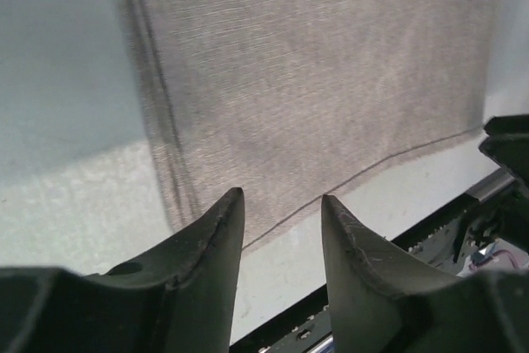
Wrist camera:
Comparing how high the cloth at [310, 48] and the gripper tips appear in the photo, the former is higher.
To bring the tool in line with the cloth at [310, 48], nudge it right.
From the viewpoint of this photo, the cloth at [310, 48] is 19.1 centimetres away.
